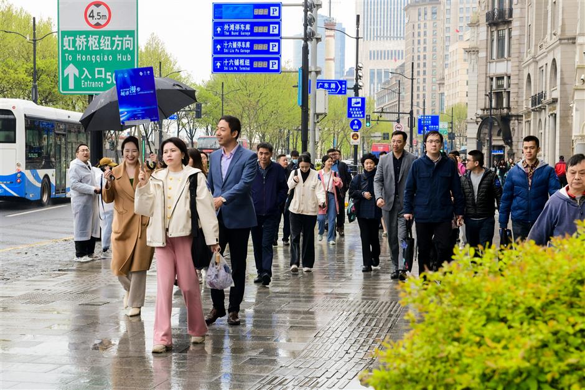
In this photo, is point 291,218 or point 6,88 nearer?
point 291,218

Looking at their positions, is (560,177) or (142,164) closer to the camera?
(142,164)

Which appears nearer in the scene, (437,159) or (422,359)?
(422,359)

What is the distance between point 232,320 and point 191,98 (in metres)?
4.36

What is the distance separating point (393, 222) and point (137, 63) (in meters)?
4.46

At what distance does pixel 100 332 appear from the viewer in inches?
313

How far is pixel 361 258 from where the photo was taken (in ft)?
48.6

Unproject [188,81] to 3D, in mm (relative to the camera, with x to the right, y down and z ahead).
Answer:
(-9834, -10715, 79188)

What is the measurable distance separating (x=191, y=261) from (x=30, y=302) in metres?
3.37

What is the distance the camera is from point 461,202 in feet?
33.7

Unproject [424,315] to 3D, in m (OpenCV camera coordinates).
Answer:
(0.53, 0.48, 3.35)

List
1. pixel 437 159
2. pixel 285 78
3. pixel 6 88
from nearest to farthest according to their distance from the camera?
pixel 437 159 → pixel 6 88 → pixel 285 78

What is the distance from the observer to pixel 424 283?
3.61 meters

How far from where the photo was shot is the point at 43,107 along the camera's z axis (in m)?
28.7

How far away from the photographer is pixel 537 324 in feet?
10.0

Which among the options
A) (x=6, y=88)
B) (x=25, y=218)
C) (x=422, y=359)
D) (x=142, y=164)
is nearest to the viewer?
(x=422, y=359)

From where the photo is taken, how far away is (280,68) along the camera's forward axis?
23.6 meters

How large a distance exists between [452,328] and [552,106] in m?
54.9

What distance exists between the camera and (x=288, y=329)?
8.11 metres

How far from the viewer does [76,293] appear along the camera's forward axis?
10500 millimetres

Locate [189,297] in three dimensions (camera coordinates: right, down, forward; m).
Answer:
(-0.90, 0.90, 7.37)

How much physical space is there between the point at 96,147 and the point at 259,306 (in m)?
5.15

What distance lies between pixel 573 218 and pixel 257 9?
17.9 m
